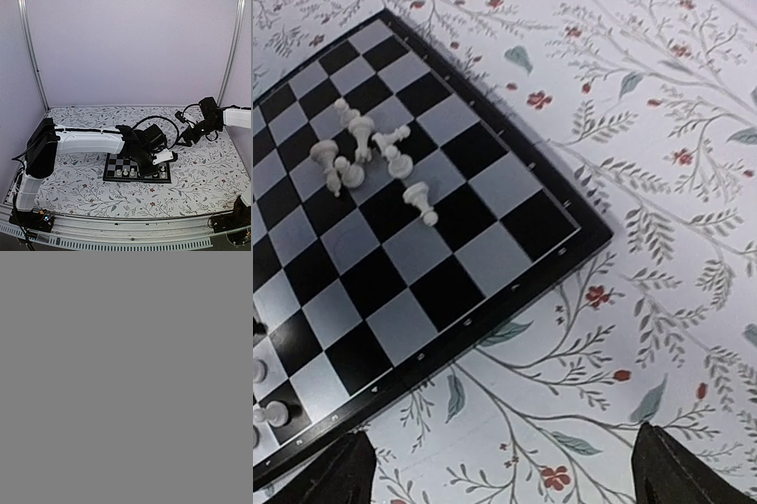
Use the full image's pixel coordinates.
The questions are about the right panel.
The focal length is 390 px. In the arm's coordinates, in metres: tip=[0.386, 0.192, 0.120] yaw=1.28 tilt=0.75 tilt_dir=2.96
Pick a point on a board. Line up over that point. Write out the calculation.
Board: at (439, 281)
Where the gripper would land: (521, 410)
Error right in the image ≈ -0.041 m
Error up in the image ≈ 0.072 m
Image right, in the arm's axes = (cos(yaw), sin(yaw)) = (cos(1.28), sin(1.28)) = (0.287, 0.958)
Image up, in the arm's axes = (-sin(yaw), cos(yaw)) = (-0.958, 0.287)
Move = error right × image right + error up × image up = -0.041 × (0.287, 0.958) + 0.072 × (-0.958, 0.287) = (-0.081, -0.019) m
New position = tip + move = (0.386, 0.192) + (-0.081, -0.019) = (0.305, 0.173) m
Distance to move = √((-0.081)² + (-0.019)²) = 0.083 m
Lined up before the move (within 0.02 m)? 0.083 ≥ 0.02, so no
